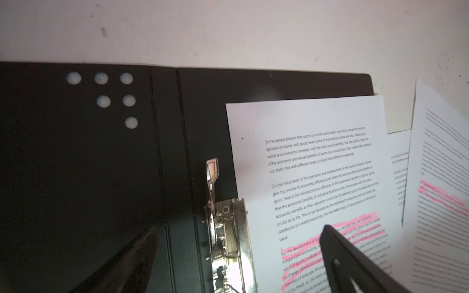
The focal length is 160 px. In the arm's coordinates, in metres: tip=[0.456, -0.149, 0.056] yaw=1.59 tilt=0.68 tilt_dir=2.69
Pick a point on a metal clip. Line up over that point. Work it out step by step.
Metal clip: at (226, 228)
Spot straight below the gripper: (217, 220)
Error right in the picture: about 0.008 m
Error up in the picture: about -0.008 m
Picture right, in the arm's axes = (cos(yaw), sin(yaw)) = (cos(1.59), sin(1.59)) = (-0.019, 1.000)
Picture up, in the arm's axes = (-sin(yaw), cos(yaw)) = (-1.000, -0.019)
Move = error right * picture right + error up * picture up = 0.008 * (-0.019, 1.000) + (-0.008) * (-1.000, -0.019) = (0.008, 0.008) m
New position = tip + move = (0.456, -0.149) + (0.008, 0.008) = (0.464, -0.141) m
Length of the move = sqrt(0.008^2 + 0.008^2) = 0.011 m
Lined up before moving (within 0.02 m)? 0.011 < 0.02, so yes
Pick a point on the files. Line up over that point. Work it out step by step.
Files: at (312, 121)
Spot straight below the gripper: (217, 220)
Error right in the picture: about 0.104 m
Error up in the picture: about 0.083 m
Picture right, in the arm's axes = (cos(yaw), sin(yaw)) = (cos(1.59), sin(1.59)) = (-0.019, 1.000)
Picture up, in the arm's axes = (-sin(yaw), cos(yaw)) = (-1.000, -0.019)
Move = error right * picture right + error up * picture up = 0.104 * (-0.019, 1.000) + 0.083 * (-1.000, -0.019) = (-0.085, 0.102) m
New position = tip + move = (0.456, -0.149) + (-0.085, 0.102) = (0.371, -0.047) m
Length of the move = sqrt((-0.085)^2 + 0.102^2) = 0.133 m
Lined up before moving (within 0.02 m)? 0.133 >= 0.02, so no
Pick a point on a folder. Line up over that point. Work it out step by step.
Folder: at (88, 177)
Spot straight below the gripper: (217, 220)
Error right in the picture: about -0.085 m
Error up in the picture: about 0.032 m
Picture right, in the arm's axes = (cos(yaw), sin(yaw)) = (cos(1.59), sin(1.59)) = (-0.019, 1.000)
Picture up, in the arm's axes = (-sin(yaw), cos(yaw)) = (-1.000, -0.019)
Move = error right * picture right + error up * picture up = -0.085 * (-0.019, 1.000) + 0.032 * (-1.000, -0.019) = (-0.030, -0.086) m
New position = tip + move = (0.456, -0.149) + (-0.030, -0.086) = (0.426, -0.235) m
Length of the move = sqrt((-0.030)^2 + (-0.086)^2) = 0.091 m
Lined up before moving (within 0.02 m)? 0.091 >= 0.02, so no
